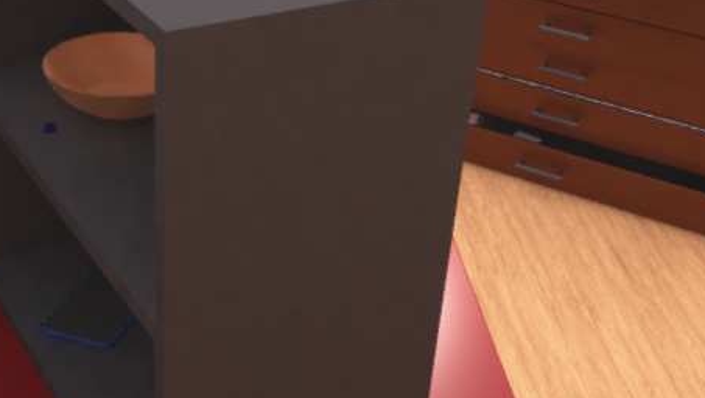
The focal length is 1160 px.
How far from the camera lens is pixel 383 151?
720 mm

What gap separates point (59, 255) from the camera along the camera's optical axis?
109.5 cm

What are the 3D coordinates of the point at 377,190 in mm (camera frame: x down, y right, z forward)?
(-5, 16, 733)

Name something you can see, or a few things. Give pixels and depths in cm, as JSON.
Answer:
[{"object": "bowl", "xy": [105, 73], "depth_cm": 97.1}]

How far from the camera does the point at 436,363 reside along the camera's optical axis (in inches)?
40.52

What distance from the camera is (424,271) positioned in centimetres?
79.7

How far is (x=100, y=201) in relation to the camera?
81.5 centimetres

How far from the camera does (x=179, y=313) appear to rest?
2.262 ft

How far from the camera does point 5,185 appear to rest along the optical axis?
1046 mm

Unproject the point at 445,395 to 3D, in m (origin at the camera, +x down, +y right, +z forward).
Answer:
(0.166, 0.078, 0.993)

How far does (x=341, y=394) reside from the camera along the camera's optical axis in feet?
2.658
